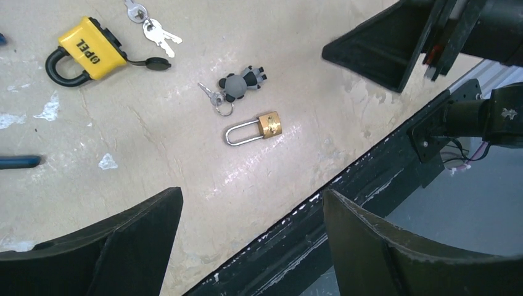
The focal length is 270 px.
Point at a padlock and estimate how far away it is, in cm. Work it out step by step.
Position in the image: (269, 123)
Opposite edges: (226, 139), (280, 121)
Apparent size = sqrt((280 - 226)^2 + (139 - 121)^2) = 57 px
Physical size ≈ 7.2 cm
Depth = focal length * physical size / apparent size = 270 * 7.2 / 57 = 34.1 cm
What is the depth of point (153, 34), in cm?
28.0
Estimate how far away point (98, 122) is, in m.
0.269
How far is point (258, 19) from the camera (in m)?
0.327
